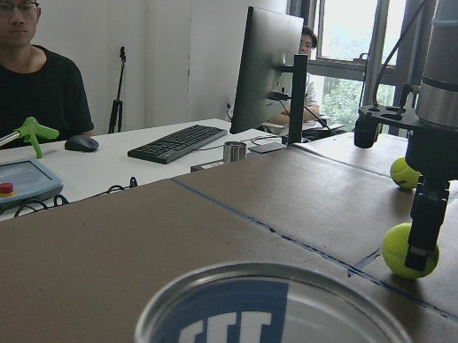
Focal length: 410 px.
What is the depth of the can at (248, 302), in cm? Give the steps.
Physical span ≈ 25.3 cm
Edge pixels: (148, 302), (371, 302)
Apparent span = 371 − 148 = 223 px
Distance = focal length × physical span ÷ apparent span = 410 × 25.3 ÷ 223 = 46.5 cm
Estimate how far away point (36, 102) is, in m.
1.324
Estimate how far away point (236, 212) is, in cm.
68.7
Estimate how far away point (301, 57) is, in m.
1.185
